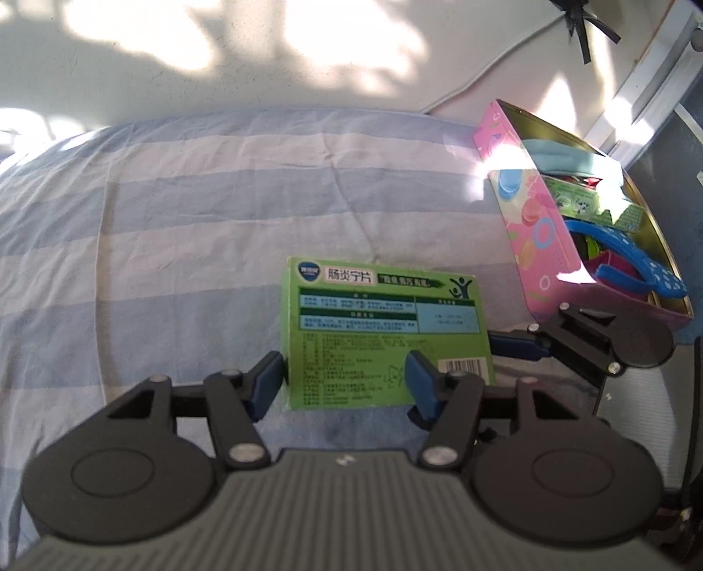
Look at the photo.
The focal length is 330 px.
deeper of the point at [393, 531] and the point at [504, 275] - The point at [504, 275]
d(the point at [556, 139], the point at [512, 192]) - 9 inches
far object the point at [540, 265] vs the point at [439, 392] - The point at [540, 265]
the point at [556, 139] observed depth - 15 inches
camera-to-point at [403, 8] distance - 10 inches
the point at [512, 192] depth value - 12 inches
